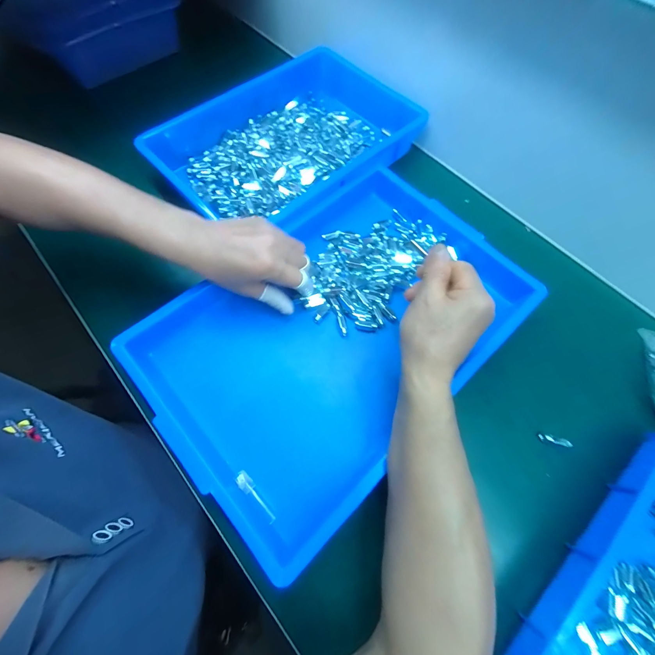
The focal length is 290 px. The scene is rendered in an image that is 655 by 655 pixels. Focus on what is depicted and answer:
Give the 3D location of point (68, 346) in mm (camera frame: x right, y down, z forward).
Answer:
(-414, 30, 458)

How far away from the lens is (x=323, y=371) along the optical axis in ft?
1.146

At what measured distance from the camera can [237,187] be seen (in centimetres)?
41.6

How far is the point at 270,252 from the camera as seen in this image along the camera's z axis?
0.291 m

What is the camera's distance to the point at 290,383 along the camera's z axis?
0.346 metres

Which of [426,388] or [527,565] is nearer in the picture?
[426,388]

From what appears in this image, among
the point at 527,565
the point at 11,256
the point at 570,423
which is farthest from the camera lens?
the point at 11,256

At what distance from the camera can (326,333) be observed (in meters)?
0.365

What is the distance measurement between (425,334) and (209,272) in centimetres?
21.9

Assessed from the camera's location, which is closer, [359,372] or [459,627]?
[459,627]

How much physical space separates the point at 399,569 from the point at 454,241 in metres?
0.366

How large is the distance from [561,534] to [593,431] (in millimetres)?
118

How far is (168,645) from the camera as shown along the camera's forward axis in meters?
0.184

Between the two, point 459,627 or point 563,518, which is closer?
point 459,627

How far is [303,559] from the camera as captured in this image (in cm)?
24.3

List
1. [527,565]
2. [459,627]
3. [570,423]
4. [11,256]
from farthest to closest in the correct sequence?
[11,256]
[570,423]
[527,565]
[459,627]

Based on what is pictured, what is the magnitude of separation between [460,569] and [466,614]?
25 millimetres

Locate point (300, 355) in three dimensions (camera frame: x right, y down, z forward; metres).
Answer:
(-0.034, 0.035, 0.356)

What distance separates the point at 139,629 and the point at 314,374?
0.237m

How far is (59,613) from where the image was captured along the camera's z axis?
0.157 meters

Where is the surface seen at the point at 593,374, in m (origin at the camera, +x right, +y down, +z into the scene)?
(0.336, 0.060, 0.362)

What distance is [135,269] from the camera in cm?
37.0

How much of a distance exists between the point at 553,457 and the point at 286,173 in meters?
0.489
